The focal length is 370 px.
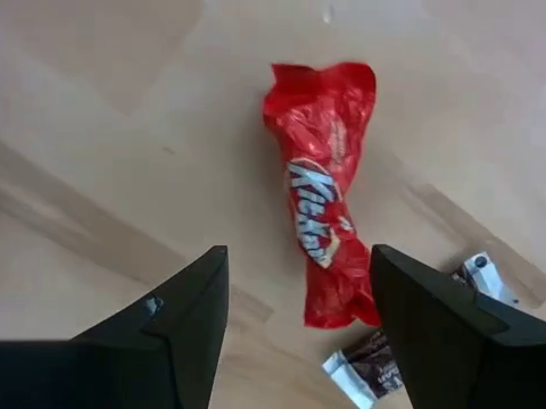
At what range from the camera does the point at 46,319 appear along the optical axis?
0.461 feet

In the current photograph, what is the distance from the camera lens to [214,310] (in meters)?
0.083

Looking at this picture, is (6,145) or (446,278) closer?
(446,278)

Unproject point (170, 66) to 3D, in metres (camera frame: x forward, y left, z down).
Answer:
(0.121, 0.034, -0.045)

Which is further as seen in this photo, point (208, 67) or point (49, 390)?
point (208, 67)

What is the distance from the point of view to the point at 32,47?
11.5 cm

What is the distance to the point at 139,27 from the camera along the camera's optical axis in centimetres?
11.7

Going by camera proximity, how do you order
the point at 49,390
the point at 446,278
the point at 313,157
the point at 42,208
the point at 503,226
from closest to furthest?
the point at 49,390 < the point at 446,278 < the point at 313,157 < the point at 42,208 < the point at 503,226

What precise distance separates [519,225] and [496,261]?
1.7 centimetres

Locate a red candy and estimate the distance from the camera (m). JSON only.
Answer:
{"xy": [322, 205], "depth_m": 0.109}

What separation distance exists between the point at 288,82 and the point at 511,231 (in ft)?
0.364

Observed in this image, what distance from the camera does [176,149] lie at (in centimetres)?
12.8

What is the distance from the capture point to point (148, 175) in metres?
0.130

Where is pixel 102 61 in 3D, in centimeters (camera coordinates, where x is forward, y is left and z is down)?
(11.9, 5.5, -4.6)

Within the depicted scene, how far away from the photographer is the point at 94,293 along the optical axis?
0.140 metres

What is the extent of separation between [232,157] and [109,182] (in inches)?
1.72

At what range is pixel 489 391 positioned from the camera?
60mm

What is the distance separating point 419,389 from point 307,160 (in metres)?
0.064
